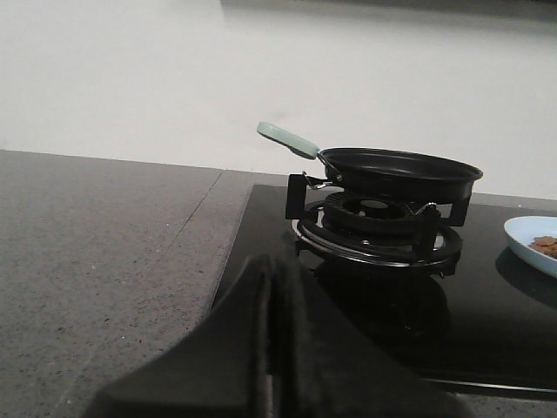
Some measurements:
Prompt: Give me the range from the camera to the spot at x=231, y=175. Report lengths in cm. Tell me briefly.
Response: Approximately 71.5 cm.

Prompt: Need the farther of the spot at x=493, y=382 and the spot at x=243, y=279 from the camera. Answer in a sentence.
Response: It's the spot at x=493, y=382.

Prompt: Depth-wise, how much farther is the spot at x=508, y=89 than the spot at x=441, y=237 (cm)? Answer in a sentence.
Response: I'd say 22.6 cm.

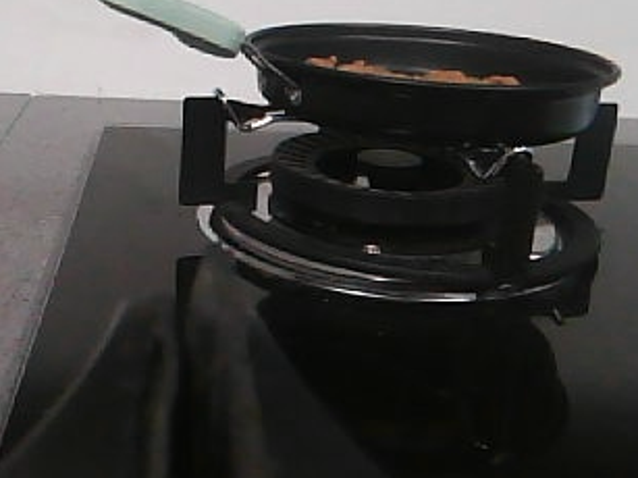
Prompt: Give me the range from the camera to the spot at x=231, y=306. Report lengths in cm. Tell me briefly.
Response: Approximately 12.2 cm.

Prompt: Need the farther of the spot at x=356, y=343 and the spot at x=30, y=61 from the camera. Answer in a sentence.
Response: It's the spot at x=30, y=61.

